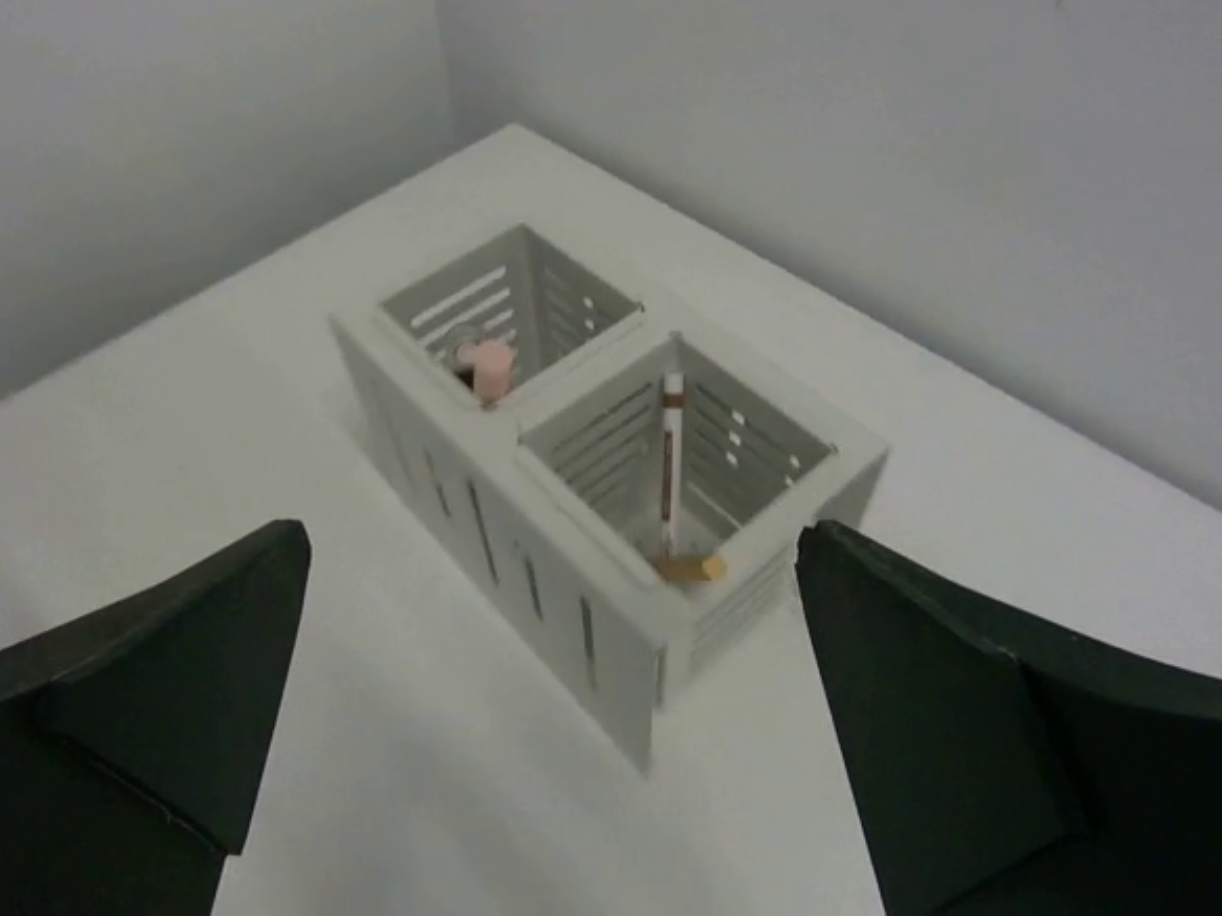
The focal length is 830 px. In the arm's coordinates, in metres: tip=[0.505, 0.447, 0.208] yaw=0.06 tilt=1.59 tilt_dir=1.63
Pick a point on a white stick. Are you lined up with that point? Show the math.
White stick: at (673, 382)
Going straight down, the gripper lands at: (584, 864)
Offset right in the picture ≈ 0.040 m
Offset up in the picture ≈ 0.139 m
Picture right, in the arm's axes = (cos(yaw), sin(yaw)) = (cos(0.06), sin(0.06)) = (0.998, 0.060)
Picture up, in the arm's axes = (-sin(yaw), cos(yaw)) = (-0.060, 0.998)
Move = offset right × picture right + offset up × picture up = 0.040 × (0.998, 0.060) + 0.139 × (-0.060, 0.998) = (0.032, 0.141) m
Target = tip + move = (0.505, 0.447) + (0.032, 0.141) = (0.537, 0.588) m
Distance to move = √(0.032² + 0.141²) = 0.145 m
Lined up (within 0.02 m)? 0.145 ≥ 0.02, so no
